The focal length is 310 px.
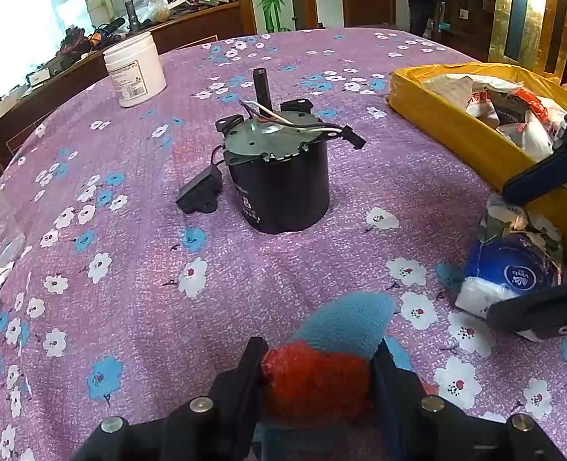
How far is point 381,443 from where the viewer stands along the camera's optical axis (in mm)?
95

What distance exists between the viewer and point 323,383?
3.45 inches

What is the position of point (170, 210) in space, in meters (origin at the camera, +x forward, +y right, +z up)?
(0.215, -0.083, 0.016)

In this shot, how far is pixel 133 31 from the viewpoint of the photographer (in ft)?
2.951

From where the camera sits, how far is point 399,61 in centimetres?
40.8

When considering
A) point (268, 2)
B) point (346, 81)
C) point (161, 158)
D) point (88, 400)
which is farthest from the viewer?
point (268, 2)

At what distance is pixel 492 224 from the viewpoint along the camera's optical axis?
5.35 inches

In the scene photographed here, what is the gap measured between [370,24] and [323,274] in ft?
17.317

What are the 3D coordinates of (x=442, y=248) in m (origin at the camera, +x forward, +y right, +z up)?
(0.159, 0.091, -0.008)

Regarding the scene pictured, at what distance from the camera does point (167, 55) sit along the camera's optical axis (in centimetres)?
52.9

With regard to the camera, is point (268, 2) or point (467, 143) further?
point (268, 2)

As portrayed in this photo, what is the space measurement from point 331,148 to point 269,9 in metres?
1.232

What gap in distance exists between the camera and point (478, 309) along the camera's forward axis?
0.402 feet

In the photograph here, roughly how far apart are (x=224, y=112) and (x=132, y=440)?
1.067 feet

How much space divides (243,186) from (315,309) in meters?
0.076

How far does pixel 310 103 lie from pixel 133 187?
17.2 centimetres

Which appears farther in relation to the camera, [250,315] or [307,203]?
[307,203]

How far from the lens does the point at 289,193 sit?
0.541 feet

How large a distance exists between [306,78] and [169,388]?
15.02 inches

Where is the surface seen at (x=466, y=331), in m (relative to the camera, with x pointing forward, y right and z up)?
(0.123, 0.088, -0.047)

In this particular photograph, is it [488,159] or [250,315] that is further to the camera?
[488,159]

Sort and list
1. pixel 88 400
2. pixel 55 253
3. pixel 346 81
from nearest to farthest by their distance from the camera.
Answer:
pixel 88 400 → pixel 55 253 → pixel 346 81

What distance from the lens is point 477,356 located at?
11.3 cm
